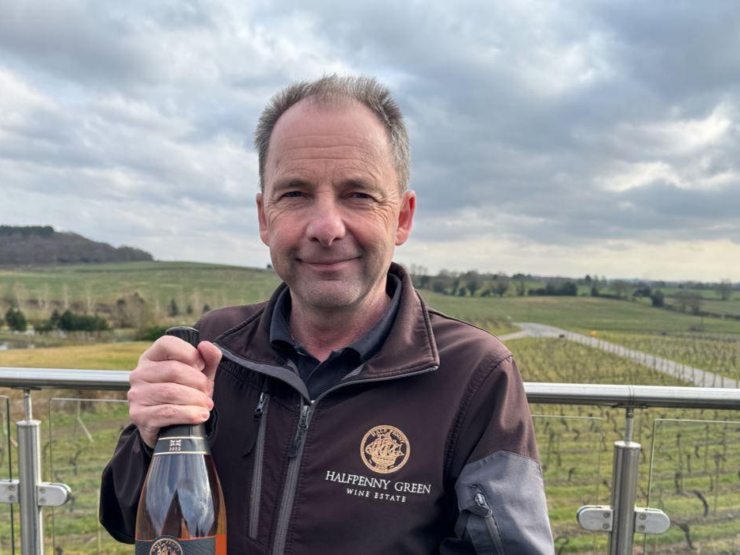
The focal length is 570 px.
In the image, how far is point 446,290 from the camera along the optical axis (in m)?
72.9

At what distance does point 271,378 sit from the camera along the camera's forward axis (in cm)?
168

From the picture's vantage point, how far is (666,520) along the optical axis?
2.37 metres

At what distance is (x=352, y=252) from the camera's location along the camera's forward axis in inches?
66.9

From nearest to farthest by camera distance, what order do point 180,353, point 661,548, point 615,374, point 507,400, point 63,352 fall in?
point 180,353 → point 507,400 → point 661,548 → point 615,374 → point 63,352

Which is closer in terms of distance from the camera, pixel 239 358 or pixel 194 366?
pixel 194 366

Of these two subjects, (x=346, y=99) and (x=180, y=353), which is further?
(x=346, y=99)

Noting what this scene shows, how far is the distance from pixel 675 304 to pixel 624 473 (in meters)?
85.7

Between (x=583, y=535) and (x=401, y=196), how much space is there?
1652mm

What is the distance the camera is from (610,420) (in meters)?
2.33

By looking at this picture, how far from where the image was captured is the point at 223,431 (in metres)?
1.69

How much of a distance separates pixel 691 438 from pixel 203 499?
2.02m

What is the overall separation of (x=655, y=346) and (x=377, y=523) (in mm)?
78911

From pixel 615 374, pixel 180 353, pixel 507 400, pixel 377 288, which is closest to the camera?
pixel 180 353

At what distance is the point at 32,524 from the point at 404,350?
2043mm

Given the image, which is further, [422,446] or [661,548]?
[661,548]

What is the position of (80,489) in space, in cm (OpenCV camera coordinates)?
(-133, 97, 254)

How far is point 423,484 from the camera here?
1.51 meters

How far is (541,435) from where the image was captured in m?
2.24

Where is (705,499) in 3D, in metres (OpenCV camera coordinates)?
(1.39, 0.92, 2.41)

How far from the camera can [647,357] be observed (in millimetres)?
68437

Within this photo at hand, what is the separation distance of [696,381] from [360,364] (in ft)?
190

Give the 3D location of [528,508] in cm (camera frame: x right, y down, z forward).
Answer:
(40, 58, 144)
